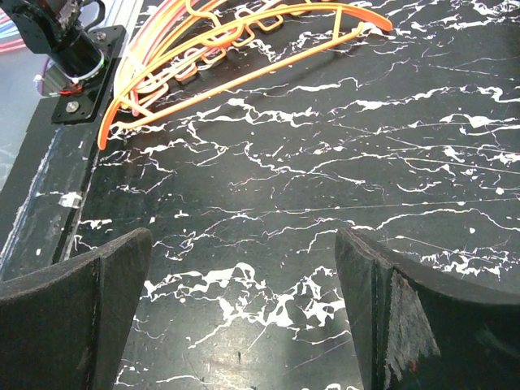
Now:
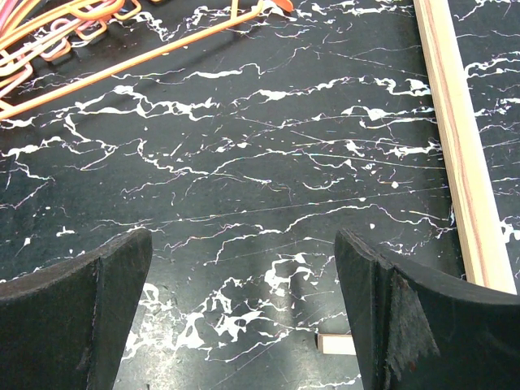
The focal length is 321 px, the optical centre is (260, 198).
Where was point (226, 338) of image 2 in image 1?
[314, 322]
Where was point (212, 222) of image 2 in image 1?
[307, 215]
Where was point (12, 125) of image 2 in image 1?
[149, 130]
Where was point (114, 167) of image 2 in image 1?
[224, 164]
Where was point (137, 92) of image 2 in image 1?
[247, 103]
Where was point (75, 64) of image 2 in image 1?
[199, 83]
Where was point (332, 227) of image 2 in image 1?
[427, 228]
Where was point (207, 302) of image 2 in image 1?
[298, 286]
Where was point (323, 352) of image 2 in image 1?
hidden
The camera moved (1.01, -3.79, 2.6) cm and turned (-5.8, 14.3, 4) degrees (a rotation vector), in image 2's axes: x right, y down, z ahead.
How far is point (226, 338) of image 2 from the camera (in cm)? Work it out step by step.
In image 1: (314, 322)
Lens distortion: small
With the camera's turn undone = (314, 322) rotated by (5.8, -14.3, -4) degrees = (240, 283)
Shift in y = 283 − 338 = -55 px
Pixels from centre = 283 − 198 = 85 px
Depth = (focal length × move down − pixels from centre × move ahead) ÷ shift = (321 × (-3.79) − 85 × 2.6) ÷ (-55) = (-1216.59 − 221) ÷ (-55) = -1437.59 ÷ (-55) = 26.1 cm
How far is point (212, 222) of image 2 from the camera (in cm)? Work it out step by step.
In image 1: (307, 215)
Lens distortion: small
With the camera's turn undone = (307, 215) rotated by (5.8, -14.3, -4) degrees = (226, 182)
Shift in y = 182 − 222 = -40 px
Pixels from centre = 182 − 198 = -16 px
Depth = (focal length × move down − pixels from centre × move ahead) ÷ shift = (321 × (-3.79) − (-16) × 2.6) ÷ (-40) = (-1216.59 − (-41.6)) ÷ (-40) = -1174.99 ÷ (-40) = 29.4 cm
